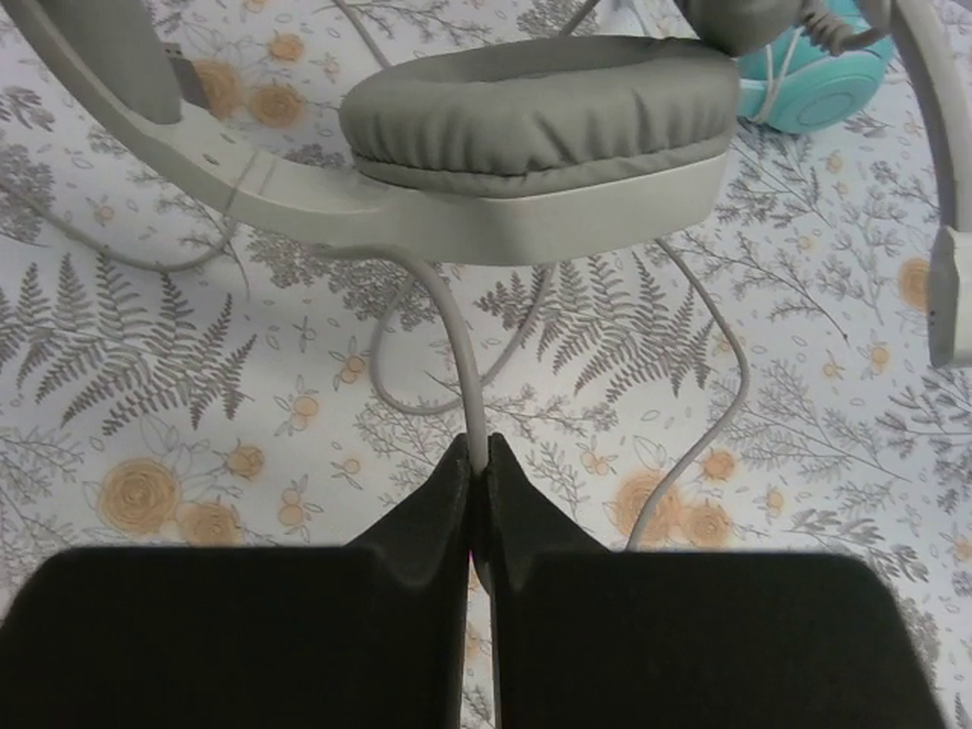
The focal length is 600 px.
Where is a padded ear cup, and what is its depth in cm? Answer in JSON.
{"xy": [552, 114], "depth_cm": 13.6}
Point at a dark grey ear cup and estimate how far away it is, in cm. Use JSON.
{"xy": [734, 26], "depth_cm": 15.4}
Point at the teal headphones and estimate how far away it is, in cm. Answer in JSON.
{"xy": [801, 90], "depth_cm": 36.1}
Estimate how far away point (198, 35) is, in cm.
35.6
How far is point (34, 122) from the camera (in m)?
0.333
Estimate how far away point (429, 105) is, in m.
0.142
